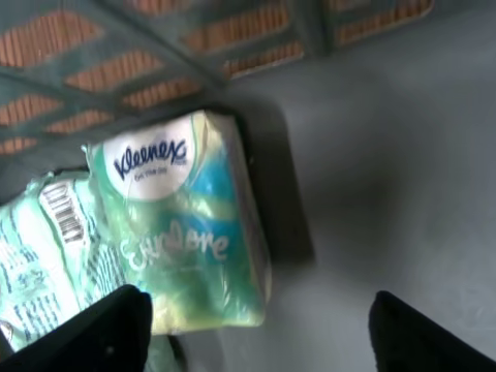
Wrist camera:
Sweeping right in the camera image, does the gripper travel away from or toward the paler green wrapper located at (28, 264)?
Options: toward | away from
away from
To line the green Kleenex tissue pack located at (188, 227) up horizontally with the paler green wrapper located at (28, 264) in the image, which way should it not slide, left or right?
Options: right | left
right
